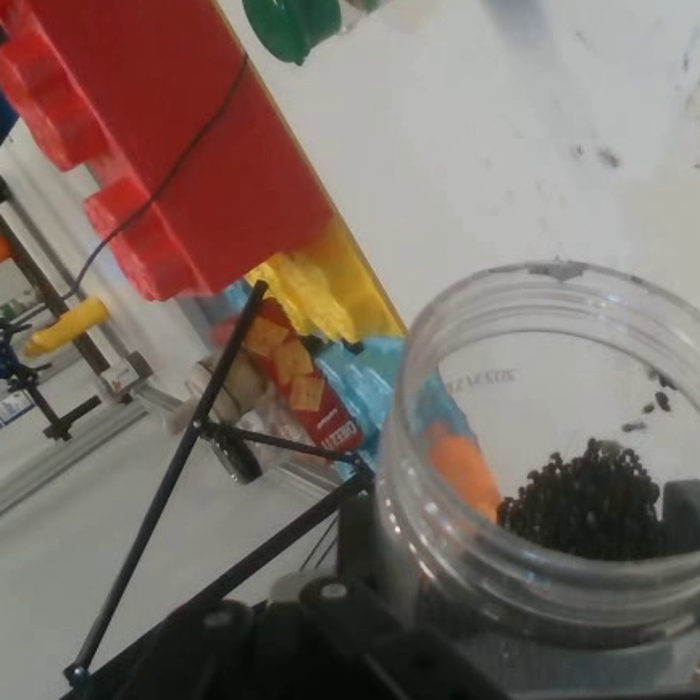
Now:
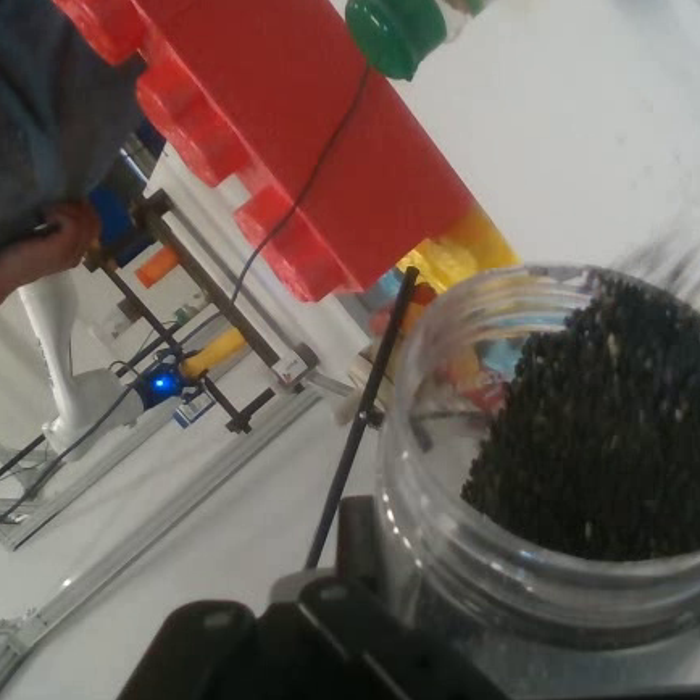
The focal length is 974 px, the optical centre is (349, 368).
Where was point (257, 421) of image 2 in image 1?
[78, 430]
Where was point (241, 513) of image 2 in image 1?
[49, 525]
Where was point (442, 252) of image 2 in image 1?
[294, 268]
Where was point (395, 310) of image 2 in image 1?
[241, 322]
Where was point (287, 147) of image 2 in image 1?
[149, 140]
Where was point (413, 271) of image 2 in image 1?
[263, 285]
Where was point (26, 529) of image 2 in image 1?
out of view
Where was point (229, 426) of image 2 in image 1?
[47, 432]
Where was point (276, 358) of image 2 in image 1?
[106, 366]
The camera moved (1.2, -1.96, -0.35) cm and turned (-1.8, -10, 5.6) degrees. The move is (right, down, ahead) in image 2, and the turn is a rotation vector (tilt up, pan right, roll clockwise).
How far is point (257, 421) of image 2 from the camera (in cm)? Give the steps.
Same point in image 1: (78, 430)
Lens distortion: small
Corrected for the turn = (78, 430) rotated by (1.8, 10, -5.6) degrees = (260, 415)
Shift in y = 415 - 421 = -6 px, too small to triangulate
Depth ≈ 313.2 cm
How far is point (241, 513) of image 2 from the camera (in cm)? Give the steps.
Same point in image 1: (49, 525)
Lens distortion: small
Corrected for the turn = (49, 525) rotated by (1.8, 10, -5.6) degrees = (242, 508)
Shift in y = 508 - 513 = -5 px, too small to triangulate
Depth ≈ 282.9 cm
